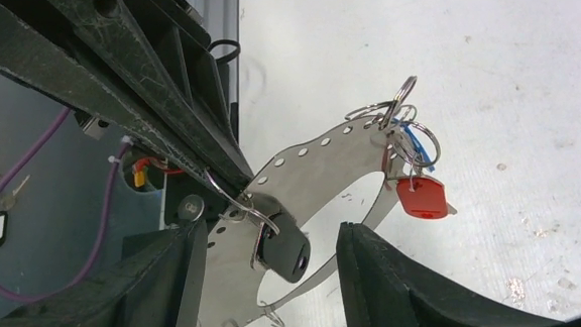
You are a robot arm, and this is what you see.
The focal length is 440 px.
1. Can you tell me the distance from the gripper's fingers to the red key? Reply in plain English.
Straight-line range from the fingertips to the red key: 3.1 inches.
